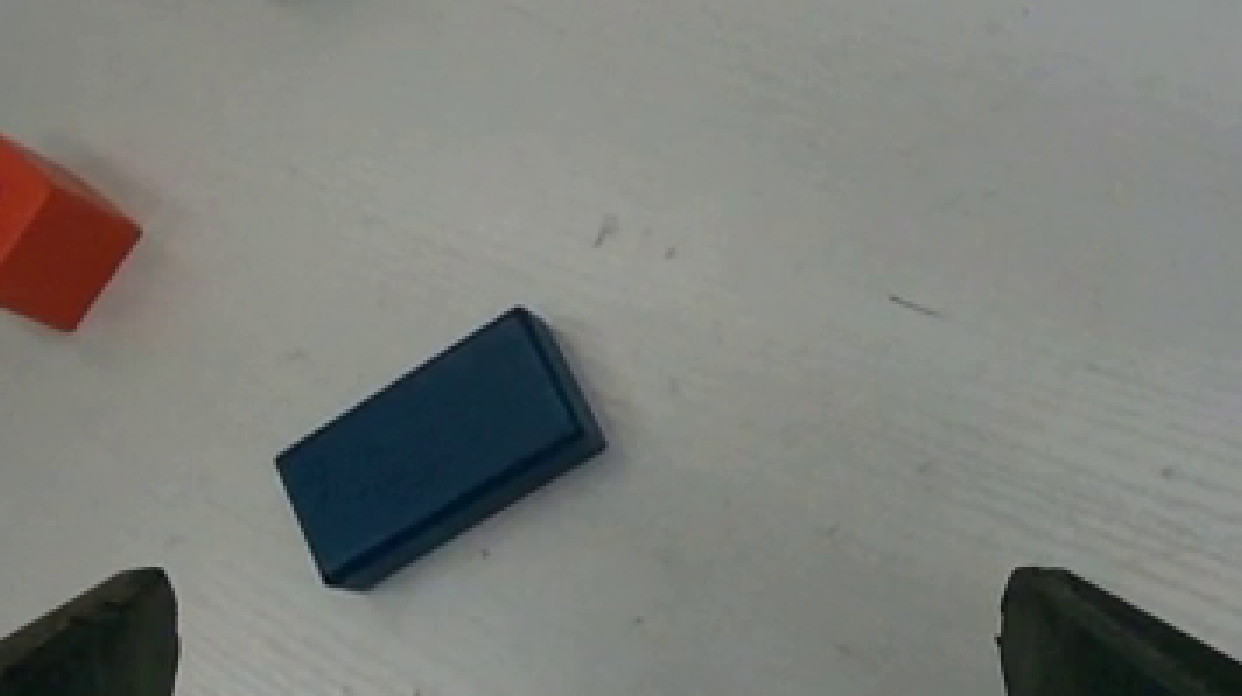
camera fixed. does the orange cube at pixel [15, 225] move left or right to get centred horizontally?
Right.
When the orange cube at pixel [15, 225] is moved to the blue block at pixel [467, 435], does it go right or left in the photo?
Right.
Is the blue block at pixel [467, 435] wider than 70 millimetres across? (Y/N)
N.
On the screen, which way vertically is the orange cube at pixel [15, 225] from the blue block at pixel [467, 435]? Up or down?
Up.
